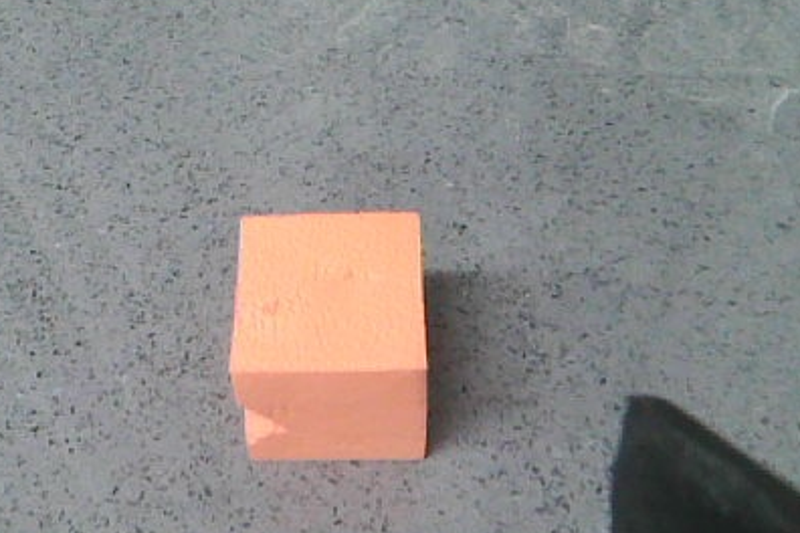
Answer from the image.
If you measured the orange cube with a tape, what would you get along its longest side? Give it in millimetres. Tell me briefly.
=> It's 82 mm long.
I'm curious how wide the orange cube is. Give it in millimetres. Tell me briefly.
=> Just about 57 mm.
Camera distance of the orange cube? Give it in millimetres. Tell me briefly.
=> Around 298 mm.
